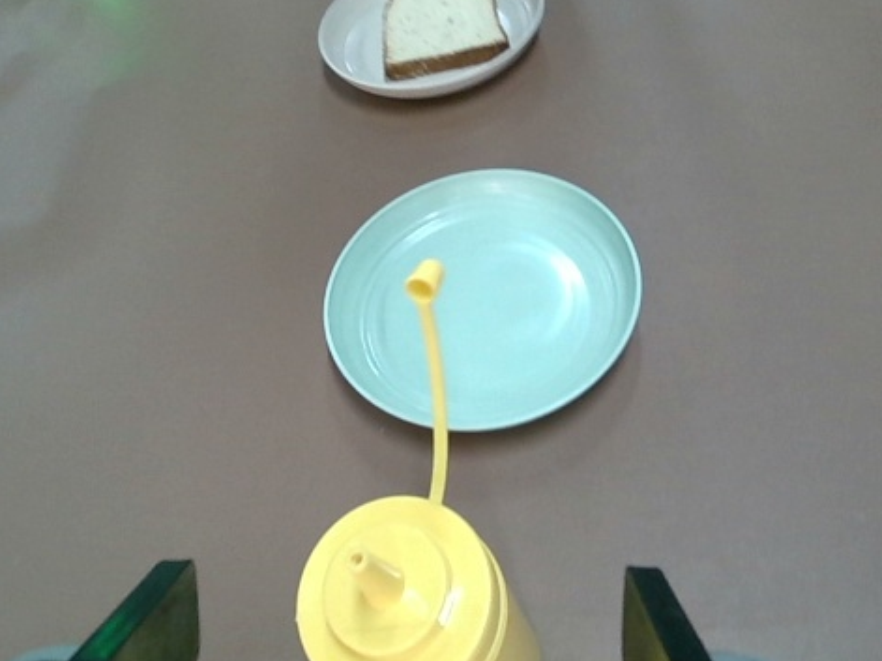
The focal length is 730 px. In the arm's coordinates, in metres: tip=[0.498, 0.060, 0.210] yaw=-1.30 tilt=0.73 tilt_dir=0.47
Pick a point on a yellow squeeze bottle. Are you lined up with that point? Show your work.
Yellow squeeze bottle: pixel (416, 633)
Where the gripper would land if lowered straight down: (460, 630)
Offset right in the picture: about -0.011 m
Offset up in the picture: about -0.002 m
Picture right, in the arm's axes = (cos(yaw), sin(yaw)) = (cos(-1.30), sin(-1.30)) = (0.267, -0.964)
Picture up, in the arm's axes = (-sin(yaw), cos(yaw)) = (0.964, 0.267)
Move = offset right * picture right + offset up * picture up = -0.011 * (0.267, -0.964) + (-0.002) * (0.964, 0.267) = (-0.005, 0.010) m
Goal = tip + move = (0.498, 0.060) + (-0.005, 0.010) = (0.493, 0.070) m
Length of the move = sqrt((-0.005)^2 + 0.010^2) = 0.011 m
Lined up (within 0.02 m)? 0.011 < 0.02, so yes
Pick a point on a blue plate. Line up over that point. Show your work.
Blue plate: pixel (538, 306)
Where the gripper would land if lowered straight down: (460, 630)
Offset right in the picture: about 0.022 m
Offset up in the picture: about 0.222 m
Picture right, in the arm's axes = (cos(yaw), sin(yaw)) = (cos(-1.30), sin(-1.30)) = (0.267, -0.964)
Picture up, in the arm's axes = (-sin(yaw), cos(yaw)) = (0.964, 0.267)
Move = offset right * picture right + offset up * picture up = 0.022 * (0.267, -0.964) + 0.222 * (0.964, 0.267) = (0.220, 0.038) m
Goal = tip + move = (0.498, 0.060) + (0.220, 0.038) = (0.718, 0.098) m
Length of the move = sqrt(0.220^2 + 0.038^2) = 0.223 m
Lined up to begin with (within 0.02 m)? 0.223 >= 0.02, so no
